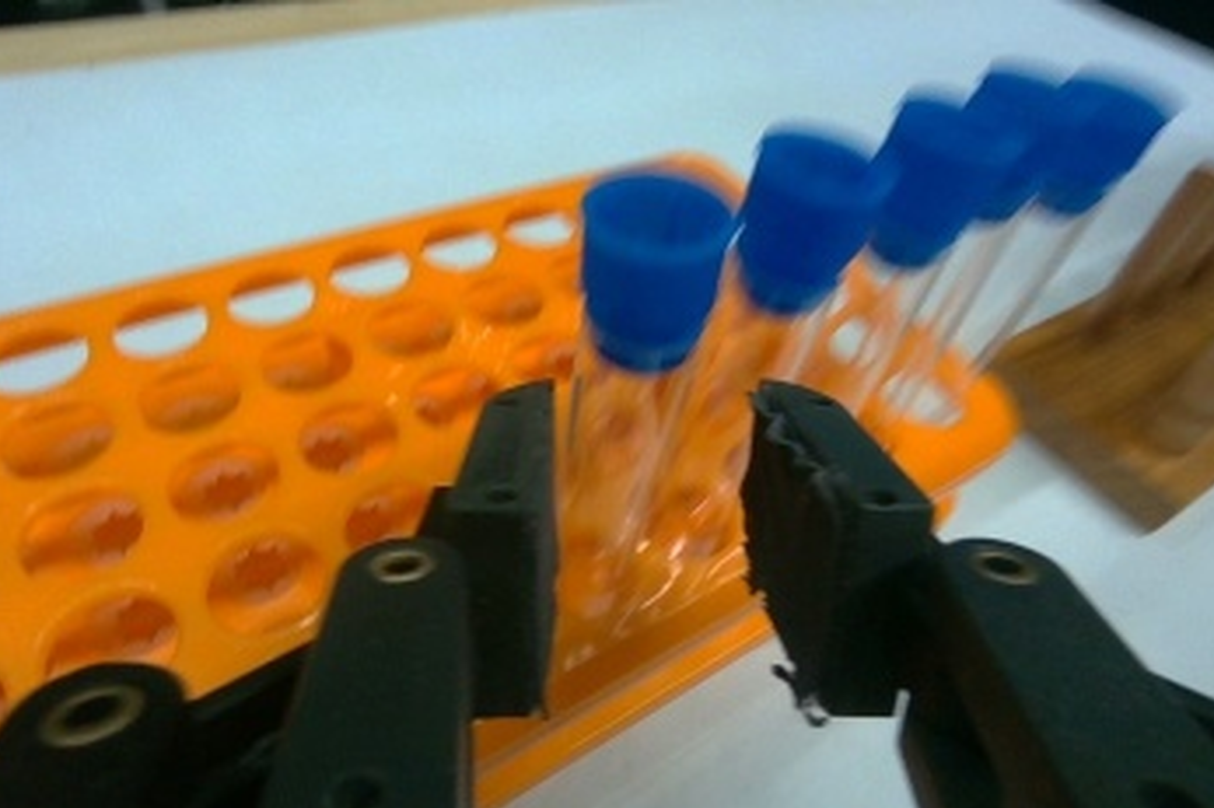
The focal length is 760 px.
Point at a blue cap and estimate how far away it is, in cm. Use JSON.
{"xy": [659, 218], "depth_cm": 7.3}
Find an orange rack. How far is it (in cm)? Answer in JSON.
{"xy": [134, 452], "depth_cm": 13.6}
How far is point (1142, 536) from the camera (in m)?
0.209
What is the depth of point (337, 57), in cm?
35.0
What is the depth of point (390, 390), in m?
0.152
